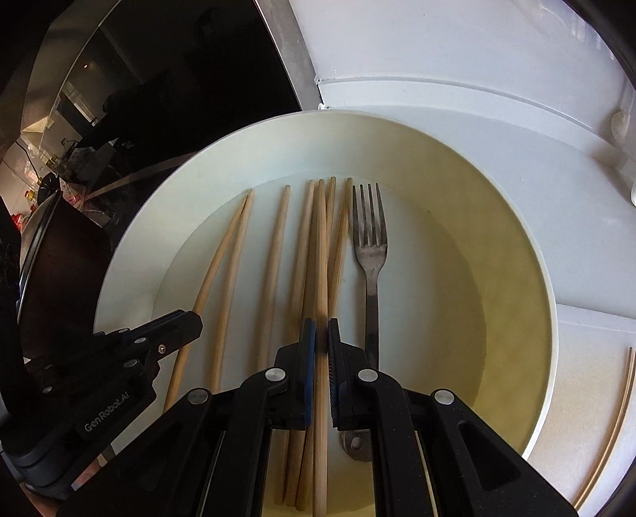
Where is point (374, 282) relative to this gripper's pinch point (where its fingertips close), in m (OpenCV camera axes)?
(0.032, -0.030, 0.017)

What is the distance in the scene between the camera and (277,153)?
0.589 ft

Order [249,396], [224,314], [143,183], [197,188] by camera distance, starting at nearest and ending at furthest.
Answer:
1. [249,396]
2. [224,314]
3. [197,188]
4. [143,183]

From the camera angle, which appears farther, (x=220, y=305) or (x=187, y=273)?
(x=187, y=273)

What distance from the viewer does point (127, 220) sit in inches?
9.29

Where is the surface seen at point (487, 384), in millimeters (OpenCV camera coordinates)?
(93, 63, 102)

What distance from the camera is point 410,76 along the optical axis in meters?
0.215

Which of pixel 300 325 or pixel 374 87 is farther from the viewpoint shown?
pixel 374 87

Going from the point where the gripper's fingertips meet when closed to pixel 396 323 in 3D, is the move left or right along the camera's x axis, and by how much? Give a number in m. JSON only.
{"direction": "right", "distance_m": 0.044}

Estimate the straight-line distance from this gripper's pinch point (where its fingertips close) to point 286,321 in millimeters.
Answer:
32

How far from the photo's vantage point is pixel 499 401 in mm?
83

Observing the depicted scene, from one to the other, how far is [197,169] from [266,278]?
0.113m

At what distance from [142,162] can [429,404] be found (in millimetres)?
537

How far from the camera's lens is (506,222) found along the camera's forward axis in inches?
3.58

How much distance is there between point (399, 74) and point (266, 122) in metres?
0.200

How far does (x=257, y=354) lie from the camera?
0.149 m

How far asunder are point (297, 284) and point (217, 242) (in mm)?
88

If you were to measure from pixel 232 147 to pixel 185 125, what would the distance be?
0.605 ft

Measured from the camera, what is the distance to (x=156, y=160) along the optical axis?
33.9 centimetres

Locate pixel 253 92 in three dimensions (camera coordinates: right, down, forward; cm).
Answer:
(-7.2, -19.7, 20.9)

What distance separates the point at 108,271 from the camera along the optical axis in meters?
0.147

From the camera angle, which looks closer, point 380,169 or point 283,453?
point 283,453

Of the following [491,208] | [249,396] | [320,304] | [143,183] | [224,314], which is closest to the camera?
[249,396]

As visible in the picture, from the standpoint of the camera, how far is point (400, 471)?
0.124 feet

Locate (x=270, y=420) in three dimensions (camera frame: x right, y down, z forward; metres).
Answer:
(-0.014, 0.043, 0.060)

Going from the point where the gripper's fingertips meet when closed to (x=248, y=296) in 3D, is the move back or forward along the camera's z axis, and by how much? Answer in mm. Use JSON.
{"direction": "forward", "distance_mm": 38}

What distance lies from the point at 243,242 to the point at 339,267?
0.083 m
